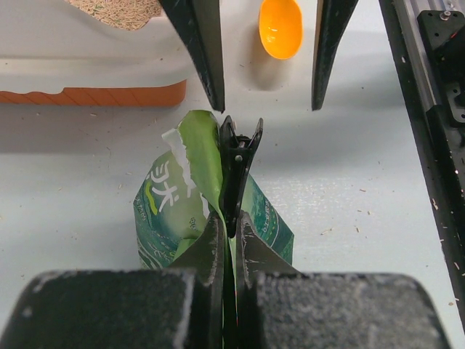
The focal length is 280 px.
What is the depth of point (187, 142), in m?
0.179
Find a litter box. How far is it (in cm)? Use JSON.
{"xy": [63, 57], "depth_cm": 27.5}
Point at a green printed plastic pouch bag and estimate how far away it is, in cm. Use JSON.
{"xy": [178, 194], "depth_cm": 19.5}
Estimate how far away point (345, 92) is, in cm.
39.9
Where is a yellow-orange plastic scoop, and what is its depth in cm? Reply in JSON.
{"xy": [280, 19], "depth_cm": 38.3}
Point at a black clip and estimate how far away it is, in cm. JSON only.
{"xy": [237, 149], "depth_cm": 16.9}
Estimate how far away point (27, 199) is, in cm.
33.5
